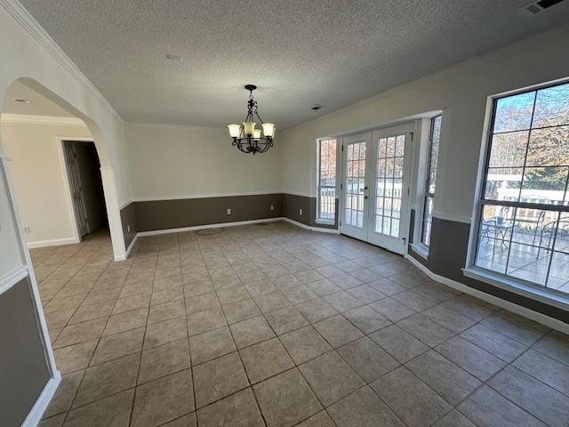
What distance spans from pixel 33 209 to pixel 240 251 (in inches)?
157

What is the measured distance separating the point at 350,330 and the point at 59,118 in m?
5.88

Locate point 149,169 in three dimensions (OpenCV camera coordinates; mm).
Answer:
(-2970, -970, 5250)

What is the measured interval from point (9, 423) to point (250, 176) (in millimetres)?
5498

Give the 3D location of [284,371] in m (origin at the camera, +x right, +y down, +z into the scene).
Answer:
(0.00, 1.14, 1.71)

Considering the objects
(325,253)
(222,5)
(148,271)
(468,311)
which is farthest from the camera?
(325,253)

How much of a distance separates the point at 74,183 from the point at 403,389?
6.43 m

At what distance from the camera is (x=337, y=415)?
1.40m

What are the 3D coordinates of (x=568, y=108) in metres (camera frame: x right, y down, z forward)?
(2.41, -0.89, 2.02)

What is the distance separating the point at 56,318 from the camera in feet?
7.78

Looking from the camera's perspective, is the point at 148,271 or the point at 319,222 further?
the point at 319,222

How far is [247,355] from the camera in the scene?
1.87 m

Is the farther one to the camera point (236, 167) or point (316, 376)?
point (236, 167)

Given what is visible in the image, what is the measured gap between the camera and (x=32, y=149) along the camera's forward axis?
433cm

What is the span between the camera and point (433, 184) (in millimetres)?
3275

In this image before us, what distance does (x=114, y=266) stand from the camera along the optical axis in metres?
3.64

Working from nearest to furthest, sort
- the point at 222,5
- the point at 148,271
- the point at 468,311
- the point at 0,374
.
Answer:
the point at 0,374
the point at 222,5
the point at 468,311
the point at 148,271

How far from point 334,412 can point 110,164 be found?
163 inches

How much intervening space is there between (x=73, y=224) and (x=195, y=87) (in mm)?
3891

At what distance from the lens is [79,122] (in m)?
4.55

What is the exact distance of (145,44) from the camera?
6.86 ft

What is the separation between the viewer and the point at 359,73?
2805 millimetres

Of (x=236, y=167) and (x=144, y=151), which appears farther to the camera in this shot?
(x=236, y=167)
